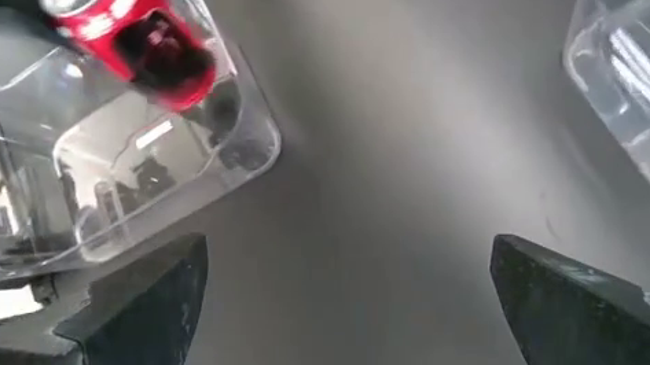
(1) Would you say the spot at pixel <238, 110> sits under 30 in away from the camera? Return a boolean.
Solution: True
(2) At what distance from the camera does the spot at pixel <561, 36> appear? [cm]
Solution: The spot at pixel <561, 36> sits about 35 cm away.
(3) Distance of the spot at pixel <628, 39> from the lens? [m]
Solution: Roughly 0.33 m.
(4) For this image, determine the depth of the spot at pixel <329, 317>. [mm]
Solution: 355 mm from the camera.
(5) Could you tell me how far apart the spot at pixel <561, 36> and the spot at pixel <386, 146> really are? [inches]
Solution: About 6 in, straight-line.
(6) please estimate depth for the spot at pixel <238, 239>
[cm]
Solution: The depth is 39 cm.
